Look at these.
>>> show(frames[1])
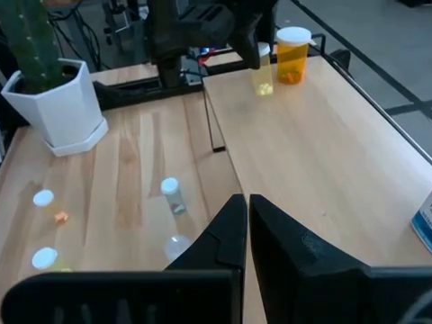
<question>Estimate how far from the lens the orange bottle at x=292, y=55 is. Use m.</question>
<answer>0.38 m</answer>
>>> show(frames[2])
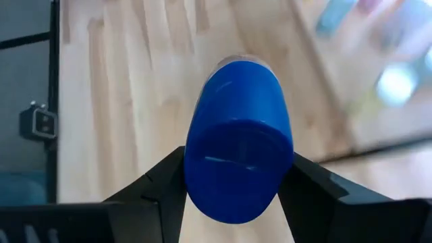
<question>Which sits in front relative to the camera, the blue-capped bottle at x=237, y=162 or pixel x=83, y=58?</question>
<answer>The blue-capped bottle at x=237, y=162</answer>
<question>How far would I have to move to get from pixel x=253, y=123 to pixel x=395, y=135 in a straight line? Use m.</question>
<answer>0.23 m</answer>
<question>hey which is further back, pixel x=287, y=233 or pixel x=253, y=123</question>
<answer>Pixel x=287, y=233</answer>
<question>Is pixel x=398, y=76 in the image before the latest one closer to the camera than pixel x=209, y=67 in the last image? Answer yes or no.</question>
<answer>No</answer>
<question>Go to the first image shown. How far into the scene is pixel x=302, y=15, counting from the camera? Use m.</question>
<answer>3.10 m</answer>
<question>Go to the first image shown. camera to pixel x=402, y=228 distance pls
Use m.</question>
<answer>0.25 m</answer>
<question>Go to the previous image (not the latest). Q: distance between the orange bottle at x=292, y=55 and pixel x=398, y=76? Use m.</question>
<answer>2.22 m</answer>
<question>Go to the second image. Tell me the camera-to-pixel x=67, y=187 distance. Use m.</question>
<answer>0.37 m</answer>
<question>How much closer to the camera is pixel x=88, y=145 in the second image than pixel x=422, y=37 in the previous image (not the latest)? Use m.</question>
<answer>2.12 m</answer>
